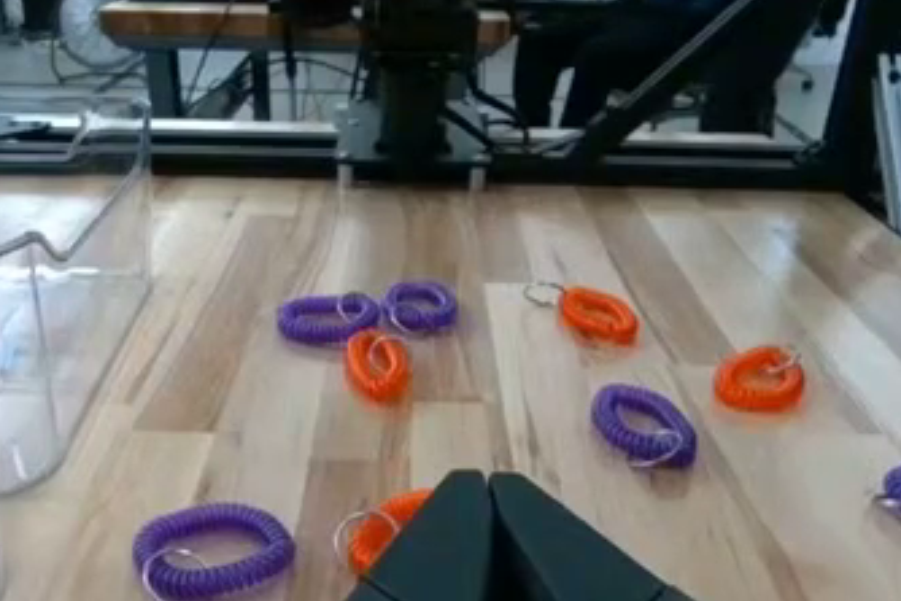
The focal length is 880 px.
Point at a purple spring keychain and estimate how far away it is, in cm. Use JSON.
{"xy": [662, 448], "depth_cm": 37.4}
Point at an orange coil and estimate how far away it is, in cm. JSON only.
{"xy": [379, 381], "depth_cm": 41.5}
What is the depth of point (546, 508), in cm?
9.4
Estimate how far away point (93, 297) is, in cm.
50.2
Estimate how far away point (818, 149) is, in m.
0.701
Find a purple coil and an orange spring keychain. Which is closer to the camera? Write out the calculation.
Purple coil: at (187, 586), depth ≈ 29.4 cm
Orange spring keychain: at (756, 381), depth ≈ 43.3 cm
Compare the depths: 29.4 < 43.3
Closer to the camera: purple coil
